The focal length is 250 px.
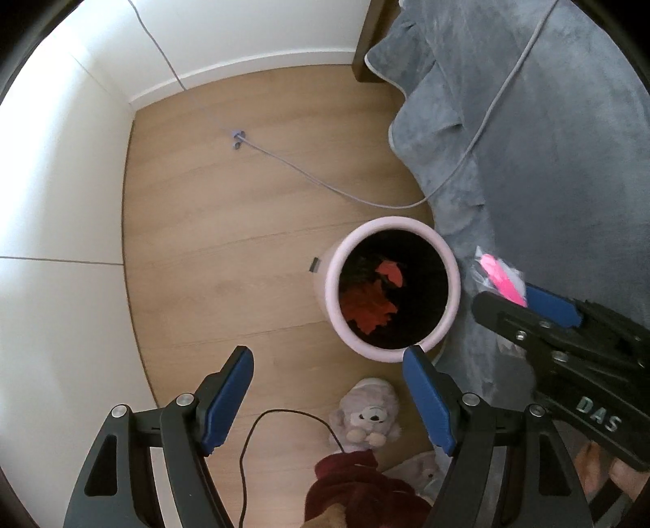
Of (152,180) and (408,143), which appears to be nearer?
(408,143)

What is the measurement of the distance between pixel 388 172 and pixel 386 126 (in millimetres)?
130

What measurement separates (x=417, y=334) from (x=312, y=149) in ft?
1.399

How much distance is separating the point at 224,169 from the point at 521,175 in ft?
1.730

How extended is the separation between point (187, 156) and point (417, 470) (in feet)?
3.127

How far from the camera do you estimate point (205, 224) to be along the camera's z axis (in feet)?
1.542

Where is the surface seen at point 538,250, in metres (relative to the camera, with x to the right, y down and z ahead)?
(0.189, -0.028, 0.161)

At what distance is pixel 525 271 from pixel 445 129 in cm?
19.3

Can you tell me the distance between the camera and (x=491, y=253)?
0.756 ft

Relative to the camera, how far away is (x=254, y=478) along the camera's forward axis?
482 millimetres

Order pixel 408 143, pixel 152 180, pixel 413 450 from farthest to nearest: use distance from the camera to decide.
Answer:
pixel 413 450, pixel 152 180, pixel 408 143

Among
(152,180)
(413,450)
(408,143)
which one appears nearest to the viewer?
(408,143)

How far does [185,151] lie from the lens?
460 mm

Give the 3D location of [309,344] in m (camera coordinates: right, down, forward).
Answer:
(-0.034, 0.125, 0.495)

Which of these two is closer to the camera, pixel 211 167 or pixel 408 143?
pixel 408 143

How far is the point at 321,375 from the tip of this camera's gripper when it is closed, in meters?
0.401

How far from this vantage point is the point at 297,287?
491 millimetres

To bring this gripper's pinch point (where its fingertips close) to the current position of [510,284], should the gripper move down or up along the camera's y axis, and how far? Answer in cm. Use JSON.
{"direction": "up", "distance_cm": 3.3}

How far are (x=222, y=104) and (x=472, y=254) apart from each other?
629 millimetres

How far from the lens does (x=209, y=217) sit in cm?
47.1

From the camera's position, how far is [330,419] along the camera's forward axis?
0.482 m

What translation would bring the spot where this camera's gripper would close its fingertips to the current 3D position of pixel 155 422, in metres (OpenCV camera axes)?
(-0.058, 0.013, -0.070)

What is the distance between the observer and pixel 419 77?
0.265 m

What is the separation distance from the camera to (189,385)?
46.8 centimetres

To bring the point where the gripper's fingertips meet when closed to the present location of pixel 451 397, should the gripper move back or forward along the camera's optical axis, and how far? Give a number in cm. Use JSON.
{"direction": "back", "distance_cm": 5.9}

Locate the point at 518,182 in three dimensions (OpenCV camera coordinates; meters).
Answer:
(0.177, -0.092, 0.166)

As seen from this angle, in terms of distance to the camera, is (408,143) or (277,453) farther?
(277,453)
